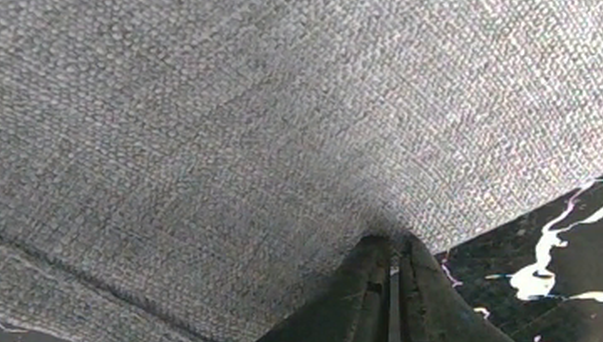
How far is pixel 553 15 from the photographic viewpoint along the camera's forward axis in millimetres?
100

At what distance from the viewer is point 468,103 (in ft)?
0.367

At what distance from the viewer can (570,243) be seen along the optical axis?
166 mm

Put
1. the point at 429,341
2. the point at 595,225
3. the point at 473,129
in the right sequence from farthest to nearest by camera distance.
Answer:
the point at 595,225 > the point at 473,129 > the point at 429,341

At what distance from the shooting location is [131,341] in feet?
0.492

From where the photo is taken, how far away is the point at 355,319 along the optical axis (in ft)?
0.318

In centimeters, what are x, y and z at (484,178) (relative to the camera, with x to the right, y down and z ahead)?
(3.4, 0.1, 12.9)

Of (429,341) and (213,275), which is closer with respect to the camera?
(429,341)

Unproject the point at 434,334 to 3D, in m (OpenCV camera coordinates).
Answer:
(0.017, 0.020, 0.089)

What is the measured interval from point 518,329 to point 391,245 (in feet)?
0.275

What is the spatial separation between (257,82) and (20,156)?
0.035m

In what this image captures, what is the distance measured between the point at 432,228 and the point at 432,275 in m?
0.026

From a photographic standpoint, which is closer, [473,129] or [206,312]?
[473,129]

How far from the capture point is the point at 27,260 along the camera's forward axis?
0.126m

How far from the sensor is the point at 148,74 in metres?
0.100

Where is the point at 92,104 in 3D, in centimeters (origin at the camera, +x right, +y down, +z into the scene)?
(-2.8, -0.9, 10.3)

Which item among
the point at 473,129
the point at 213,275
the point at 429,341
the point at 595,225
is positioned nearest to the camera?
the point at 429,341

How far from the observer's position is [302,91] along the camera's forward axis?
10.6 centimetres

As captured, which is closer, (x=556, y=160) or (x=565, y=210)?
(x=556, y=160)

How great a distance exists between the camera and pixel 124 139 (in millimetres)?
109

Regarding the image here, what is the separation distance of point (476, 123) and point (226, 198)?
4.3 centimetres

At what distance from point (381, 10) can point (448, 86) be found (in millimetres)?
19
